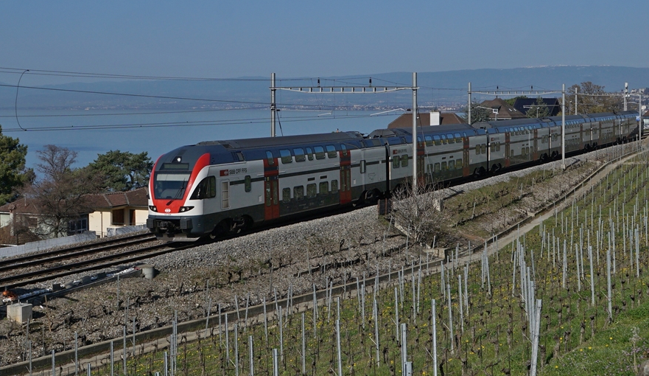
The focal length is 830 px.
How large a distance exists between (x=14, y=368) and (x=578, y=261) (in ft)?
46.5

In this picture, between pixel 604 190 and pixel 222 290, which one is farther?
pixel 604 190

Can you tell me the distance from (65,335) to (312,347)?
653 cm

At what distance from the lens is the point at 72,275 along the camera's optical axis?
940 inches

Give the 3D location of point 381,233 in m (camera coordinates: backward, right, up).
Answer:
(-33.30, 2.31, -1.82)

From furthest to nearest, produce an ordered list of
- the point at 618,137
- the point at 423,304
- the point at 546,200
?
the point at 618,137 → the point at 546,200 → the point at 423,304

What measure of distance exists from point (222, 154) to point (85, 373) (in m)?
10.1

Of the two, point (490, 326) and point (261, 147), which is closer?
point (490, 326)

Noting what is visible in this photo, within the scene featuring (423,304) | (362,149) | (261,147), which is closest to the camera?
(423,304)

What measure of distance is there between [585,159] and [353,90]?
25422 mm

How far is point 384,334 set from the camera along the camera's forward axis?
1913 cm

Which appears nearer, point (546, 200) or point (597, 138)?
point (546, 200)

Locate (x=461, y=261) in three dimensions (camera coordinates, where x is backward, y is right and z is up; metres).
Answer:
(-30.94, 5.14, -2.75)

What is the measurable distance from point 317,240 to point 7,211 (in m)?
40.2

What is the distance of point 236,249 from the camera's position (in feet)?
88.2

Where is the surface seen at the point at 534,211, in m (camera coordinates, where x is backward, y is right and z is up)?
(-41.50, 10.60, -1.20)

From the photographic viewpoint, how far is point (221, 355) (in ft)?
61.0

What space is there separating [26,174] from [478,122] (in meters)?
48.4

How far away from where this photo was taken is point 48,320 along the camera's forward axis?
21050 millimetres

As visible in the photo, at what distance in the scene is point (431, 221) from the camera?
109 ft

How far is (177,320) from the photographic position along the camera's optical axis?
2262 centimetres

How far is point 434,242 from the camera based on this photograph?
3322 cm

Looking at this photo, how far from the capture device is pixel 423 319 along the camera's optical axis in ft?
66.0
